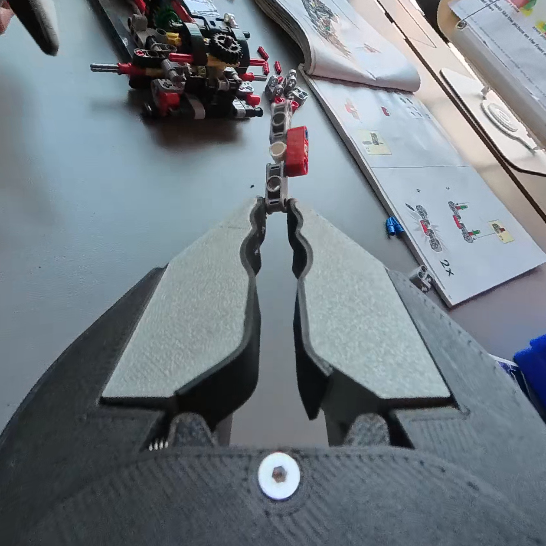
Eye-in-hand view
Between the grey-and-red brick assembly at pixel (285, 148) and the spot at pixel (324, 285), the one lying at greater depth is the grey-and-red brick assembly at pixel (285, 148).
The spot at pixel (144, 78) and the spot at pixel (300, 282) are 20.1 cm apart.
The z-distance from the camera to the spot at pixel (344, 227) is 25.6 cm.
Going straight from the spot at pixel (492, 126) to the grey-and-red brick assembly at pixel (285, 148) covers 53.4 cm.
The camera is separated from the spot at pixel (528, 332) by 29.7 cm.
